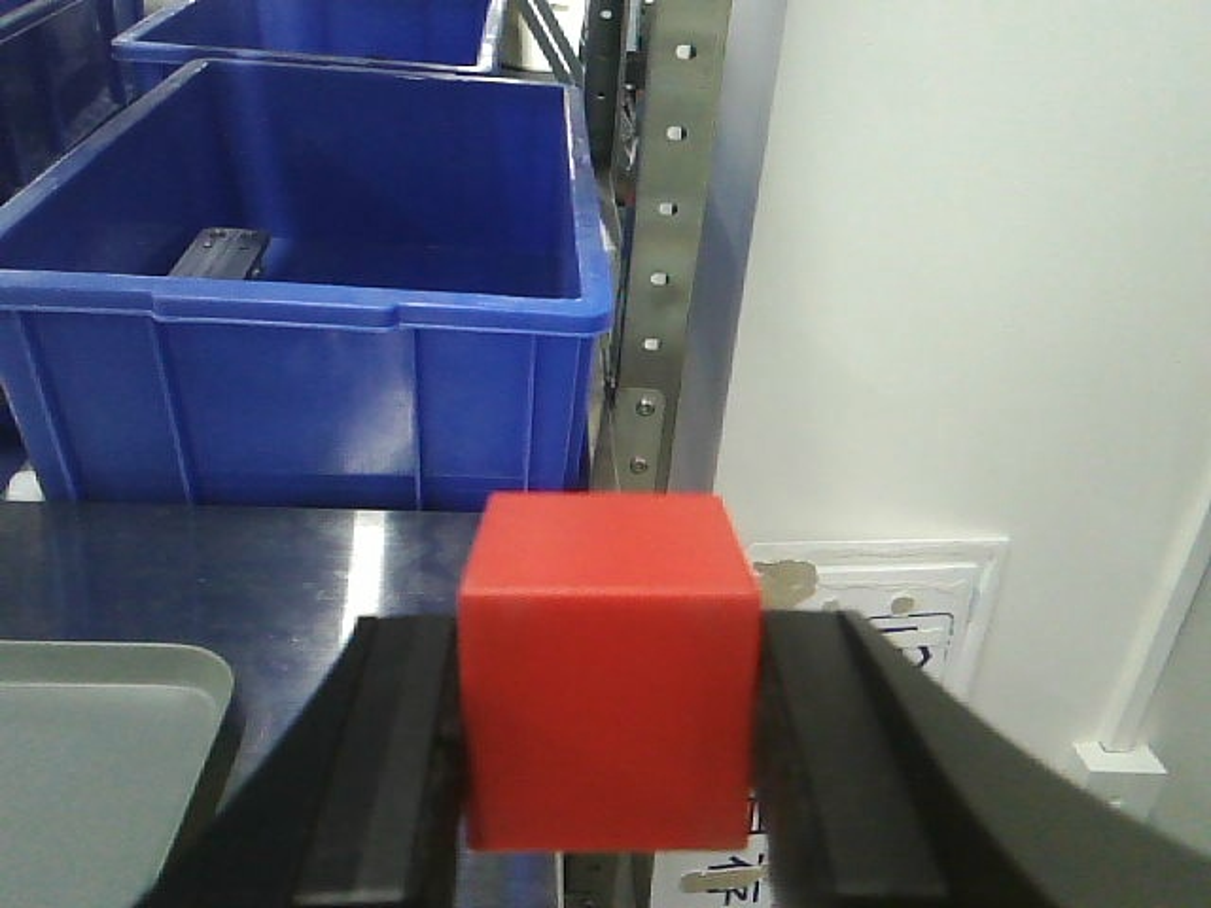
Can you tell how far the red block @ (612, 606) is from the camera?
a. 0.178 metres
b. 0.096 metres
b
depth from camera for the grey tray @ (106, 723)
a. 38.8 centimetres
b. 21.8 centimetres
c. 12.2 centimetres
a
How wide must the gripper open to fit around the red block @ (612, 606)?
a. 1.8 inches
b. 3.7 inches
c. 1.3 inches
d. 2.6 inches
c
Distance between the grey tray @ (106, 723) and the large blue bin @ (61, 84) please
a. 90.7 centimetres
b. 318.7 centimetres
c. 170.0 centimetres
a
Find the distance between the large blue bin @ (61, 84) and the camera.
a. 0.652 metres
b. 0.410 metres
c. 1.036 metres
c
